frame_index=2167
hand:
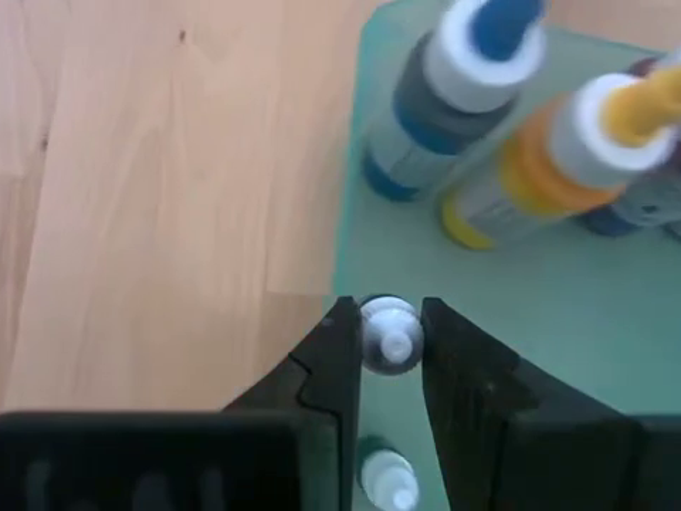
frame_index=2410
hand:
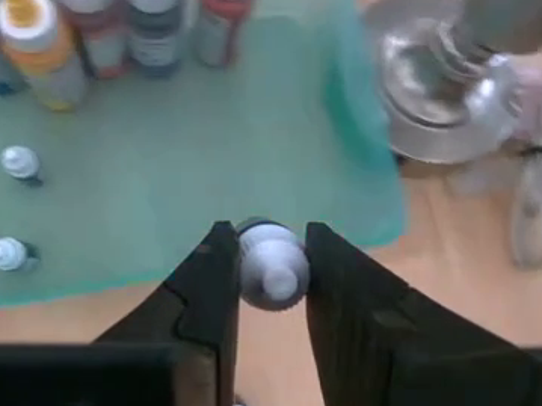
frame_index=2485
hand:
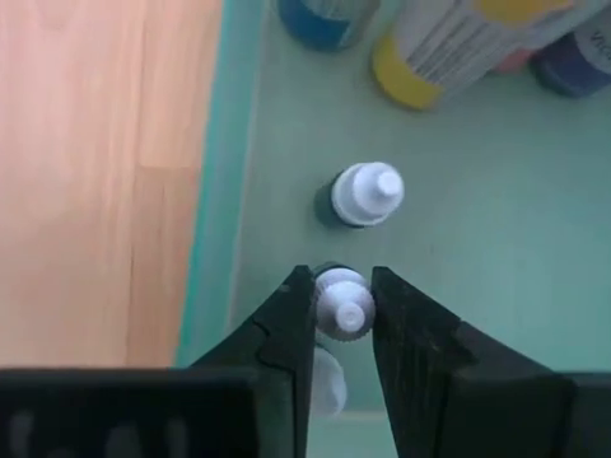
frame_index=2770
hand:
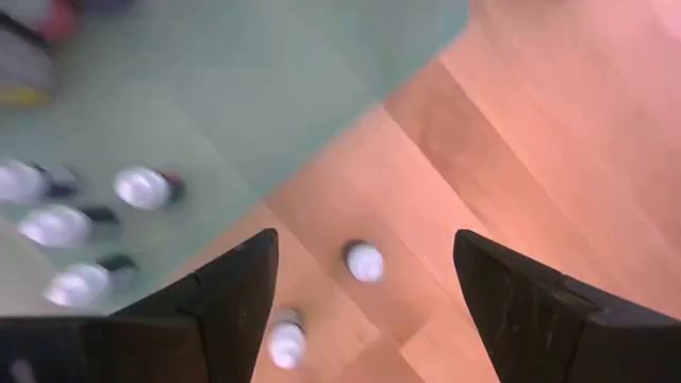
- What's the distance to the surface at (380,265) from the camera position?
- Around 0.190 metres
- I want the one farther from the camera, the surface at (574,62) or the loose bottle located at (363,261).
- The surface at (574,62)
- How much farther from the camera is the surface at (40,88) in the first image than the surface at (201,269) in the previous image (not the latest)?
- 0.058 metres
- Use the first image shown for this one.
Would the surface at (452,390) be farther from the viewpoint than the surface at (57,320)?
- Nope
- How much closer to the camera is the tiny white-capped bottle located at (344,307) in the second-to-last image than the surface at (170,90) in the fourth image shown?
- 0.102 metres
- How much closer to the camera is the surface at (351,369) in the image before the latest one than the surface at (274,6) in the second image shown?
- 0.213 metres
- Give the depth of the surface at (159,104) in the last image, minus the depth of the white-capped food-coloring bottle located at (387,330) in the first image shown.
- 0.104 metres
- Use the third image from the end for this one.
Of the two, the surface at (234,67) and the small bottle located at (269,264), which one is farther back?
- The surface at (234,67)
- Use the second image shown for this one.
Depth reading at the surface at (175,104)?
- Around 0.329 metres
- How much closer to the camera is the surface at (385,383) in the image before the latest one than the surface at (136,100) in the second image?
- 0.234 metres
